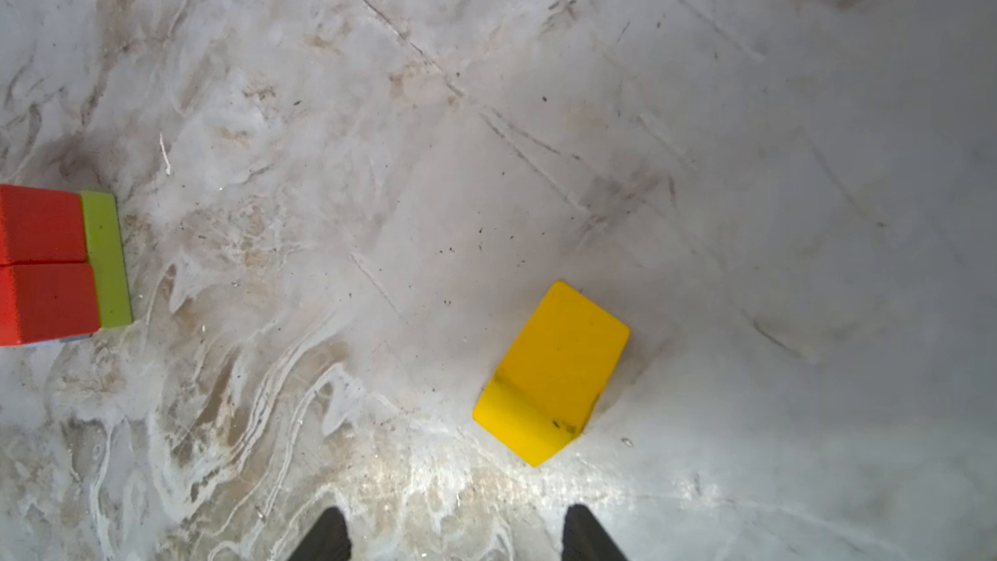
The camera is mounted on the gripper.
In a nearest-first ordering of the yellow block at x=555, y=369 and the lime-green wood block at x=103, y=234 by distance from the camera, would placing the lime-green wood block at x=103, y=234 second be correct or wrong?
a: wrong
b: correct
b
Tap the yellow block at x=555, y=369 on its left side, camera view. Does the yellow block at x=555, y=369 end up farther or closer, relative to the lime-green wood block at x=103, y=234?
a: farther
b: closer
a
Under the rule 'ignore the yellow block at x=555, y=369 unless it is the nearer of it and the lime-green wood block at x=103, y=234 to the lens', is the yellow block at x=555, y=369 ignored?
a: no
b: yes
a
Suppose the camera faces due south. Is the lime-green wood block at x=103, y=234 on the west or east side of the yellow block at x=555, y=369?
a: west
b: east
b
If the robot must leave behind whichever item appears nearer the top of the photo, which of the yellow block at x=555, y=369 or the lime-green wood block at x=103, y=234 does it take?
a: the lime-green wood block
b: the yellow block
b
